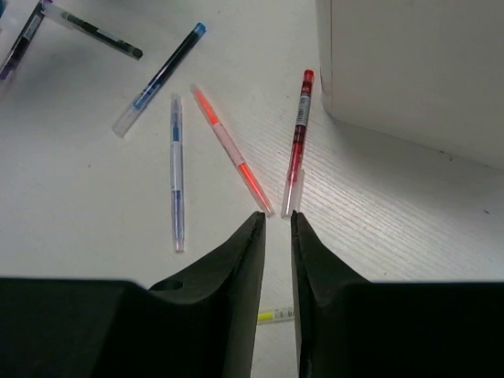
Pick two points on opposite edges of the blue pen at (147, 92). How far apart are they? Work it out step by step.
Physical size: about 14.3 cm
Opposite edges: (116, 133), (202, 24)
Apparent size = sqrt((202 - 116)^2 + (133 - 24)^2) = 139 px
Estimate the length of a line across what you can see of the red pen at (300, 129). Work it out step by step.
Physical size: about 14.1 cm
Opposite edges: (289, 216), (309, 70)
Apparent size = sqrt((309 - 289)^2 + (216 - 70)^2) = 147 px
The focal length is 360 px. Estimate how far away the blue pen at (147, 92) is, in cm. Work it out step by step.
Distance from the camera = focal length * physical size / apparent size = 360 * 14.3 / 139 = 37.0 cm
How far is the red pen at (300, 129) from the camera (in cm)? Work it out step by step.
Distance from the camera = focal length * physical size / apparent size = 360 * 14.1 / 147 = 34.5 cm
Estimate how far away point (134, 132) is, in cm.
35.1
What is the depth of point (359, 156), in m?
0.319
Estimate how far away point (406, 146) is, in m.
0.317
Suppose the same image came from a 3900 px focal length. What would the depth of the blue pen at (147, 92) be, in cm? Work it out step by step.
Distance from the camera = focal length * physical size / apparent size = 3900 * 14.3 / 139 = 401.2 cm
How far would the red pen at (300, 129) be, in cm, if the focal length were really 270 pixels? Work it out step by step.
Distance from the camera = focal length * physical size / apparent size = 270 * 14.1 / 147 = 25.9 cm
